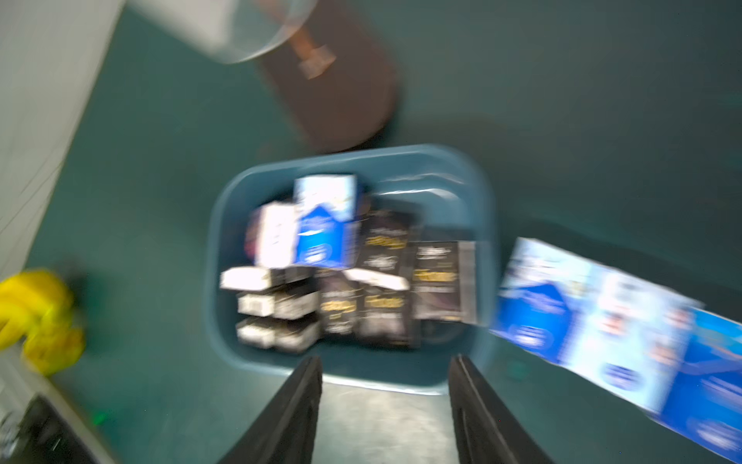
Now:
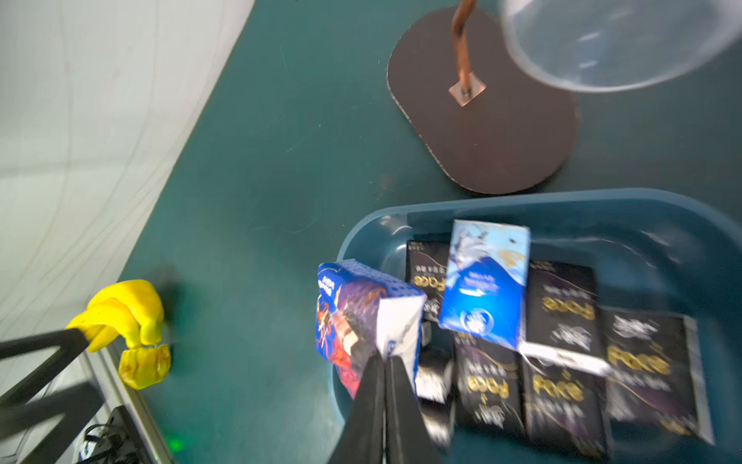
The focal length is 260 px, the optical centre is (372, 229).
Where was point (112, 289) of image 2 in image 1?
[5, 286]
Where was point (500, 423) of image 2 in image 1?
[341, 331]
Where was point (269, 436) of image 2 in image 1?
[178, 388]
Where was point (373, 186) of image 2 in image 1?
[253, 157]
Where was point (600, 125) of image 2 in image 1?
[418, 89]
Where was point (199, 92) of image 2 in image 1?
[84, 74]
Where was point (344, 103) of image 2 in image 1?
[226, 80]
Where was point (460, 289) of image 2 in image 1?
[302, 231]
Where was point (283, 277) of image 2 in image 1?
[181, 249]
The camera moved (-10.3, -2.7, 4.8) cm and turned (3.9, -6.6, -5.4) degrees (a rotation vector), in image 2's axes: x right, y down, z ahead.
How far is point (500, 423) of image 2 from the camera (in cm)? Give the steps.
Match in image 1: (341, 331)
Lens distortion: small, but non-square pixels can throw off triangulation
Estimated depth ≈ 17.9 cm
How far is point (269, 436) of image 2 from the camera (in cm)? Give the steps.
Match in image 1: (178, 388)
Lens distortion: small, but non-square pixels can throw off triangulation
Estimated depth ≈ 27.9 cm
